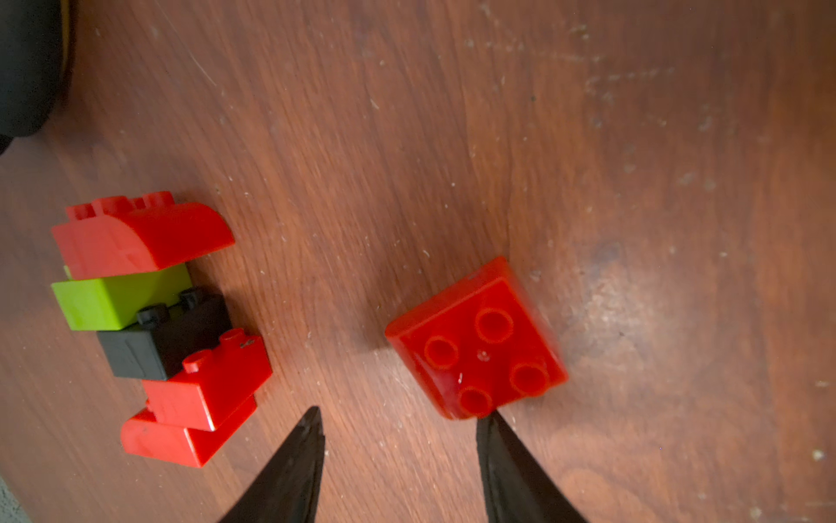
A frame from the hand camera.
- Rotate the picture so its left edge becomes the top. Is the assembly now below or above the loose red four-stud brick at (474, 358)?
- above
- To stack the assembly on top of the loose red four-stud brick at (474, 358), which way across the picture must the assembly be moved, right or left?
- right
